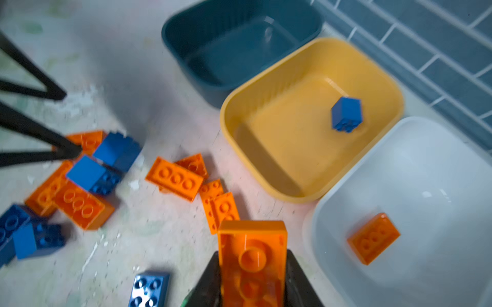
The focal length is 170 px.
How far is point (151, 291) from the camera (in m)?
0.19
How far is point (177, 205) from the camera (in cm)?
24.3
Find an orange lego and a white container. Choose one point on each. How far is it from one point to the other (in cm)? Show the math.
Orange lego: pixel (251, 239), depth ≈ 7.2 cm
White container: pixel (439, 164), depth ≈ 25.1 cm
Gap in the image plane ≈ 27.5 cm
Depth gap = 25.1 - 7.2 = 17.9 cm
Total distance = sqrt(gap in the image plane^2 + depth gap^2) = sqrt(27.5^2 + 17.9^2) = 32.8 cm
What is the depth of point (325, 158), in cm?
27.4
